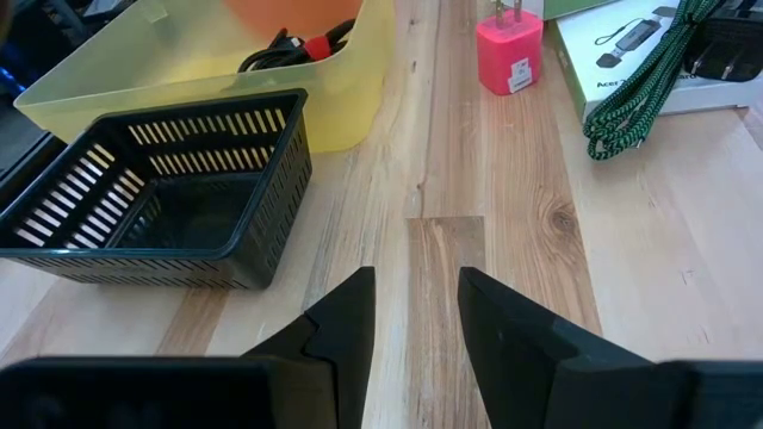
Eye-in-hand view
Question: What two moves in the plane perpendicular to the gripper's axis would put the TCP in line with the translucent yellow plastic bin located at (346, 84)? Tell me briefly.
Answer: It's 3.2 cm left and 5.2 cm up.

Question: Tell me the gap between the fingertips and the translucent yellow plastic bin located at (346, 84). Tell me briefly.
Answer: About 14.9 cm.

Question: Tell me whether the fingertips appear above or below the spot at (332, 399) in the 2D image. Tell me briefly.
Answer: In the 2D image, the fingertips are above the spot at (332, 399).

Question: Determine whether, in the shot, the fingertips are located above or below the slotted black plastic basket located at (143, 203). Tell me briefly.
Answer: The fingertips appear below the slotted black plastic basket located at (143, 203) in the shot.

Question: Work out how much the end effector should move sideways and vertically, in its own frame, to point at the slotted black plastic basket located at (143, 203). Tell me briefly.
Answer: Move the gripper 17.5 cm left and 2.5 cm down.

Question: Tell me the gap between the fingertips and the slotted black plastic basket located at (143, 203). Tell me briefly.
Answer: About 23.4 cm.

